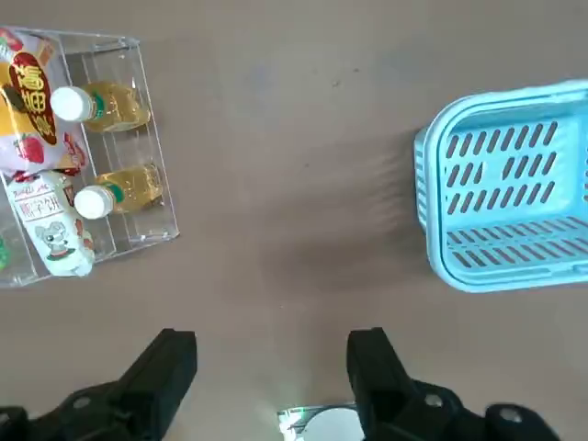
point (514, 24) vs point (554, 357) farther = point (554, 357)
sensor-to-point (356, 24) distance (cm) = 52.5
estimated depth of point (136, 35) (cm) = 53.6
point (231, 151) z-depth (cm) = 57.8
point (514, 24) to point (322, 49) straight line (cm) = 28.3
